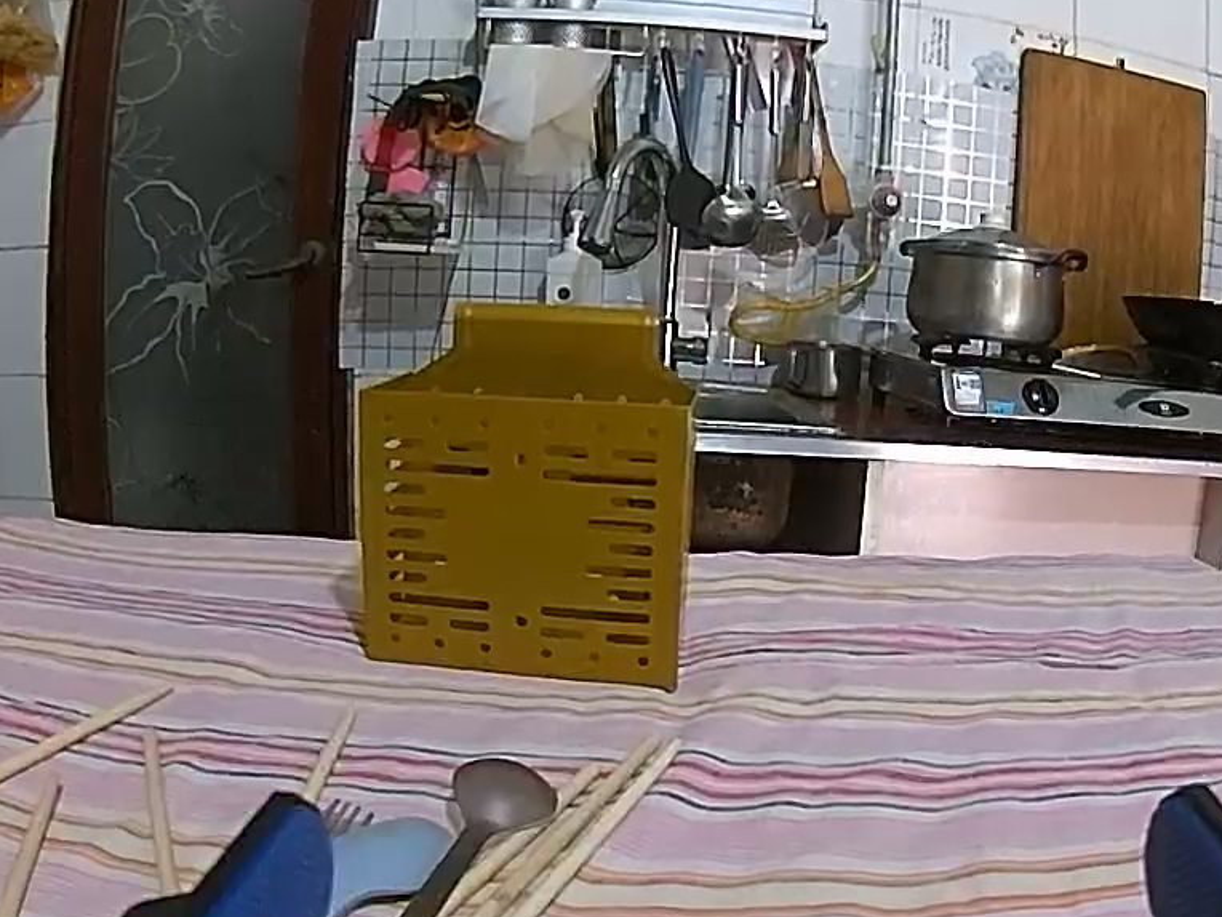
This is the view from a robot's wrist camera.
Prompt: If the robot shifts sideways to the camera's left, does it go away from or toward the pot @ column 973, row 280?
Response: away from

Prompt: With 12 o'clock as straight ahead, which is closer to the direction of the pot @ column 973, row 280 for a viewer at the camera looking where it looks: 3 o'clock or 9 o'clock?
Response: 3 o'clock

